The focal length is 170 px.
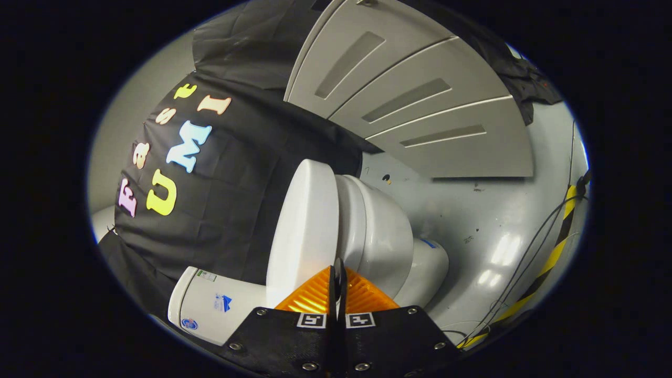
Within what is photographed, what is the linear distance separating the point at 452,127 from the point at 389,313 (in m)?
0.315

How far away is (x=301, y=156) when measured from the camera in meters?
1.040

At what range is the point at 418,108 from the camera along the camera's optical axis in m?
0.235

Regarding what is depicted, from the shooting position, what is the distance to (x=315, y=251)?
14.8cm

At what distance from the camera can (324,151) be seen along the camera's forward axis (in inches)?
43.13

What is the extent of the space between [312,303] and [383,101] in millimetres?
328

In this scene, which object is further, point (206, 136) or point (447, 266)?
point (206, 136)

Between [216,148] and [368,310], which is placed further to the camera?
[216,148]

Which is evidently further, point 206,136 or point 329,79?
point 206,136

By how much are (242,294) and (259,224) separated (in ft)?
2.079

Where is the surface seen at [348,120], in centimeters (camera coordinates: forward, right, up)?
(36.1, 1.5, 19.8)

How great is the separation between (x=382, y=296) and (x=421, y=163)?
41.5cm

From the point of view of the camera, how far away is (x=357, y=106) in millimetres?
295

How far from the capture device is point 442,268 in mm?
338

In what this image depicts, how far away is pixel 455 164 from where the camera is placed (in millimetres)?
340

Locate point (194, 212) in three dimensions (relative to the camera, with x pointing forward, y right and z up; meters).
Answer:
(0.762, -0.900, -0.119)

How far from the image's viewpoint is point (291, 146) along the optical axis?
1.017 m

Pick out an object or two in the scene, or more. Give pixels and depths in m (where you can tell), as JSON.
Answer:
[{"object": "toilet lid", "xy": [302, 230]}, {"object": "panelled door", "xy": [415, 100], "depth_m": 0.217}, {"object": "toilet bowl", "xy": [386, 241], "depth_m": 0.181}]
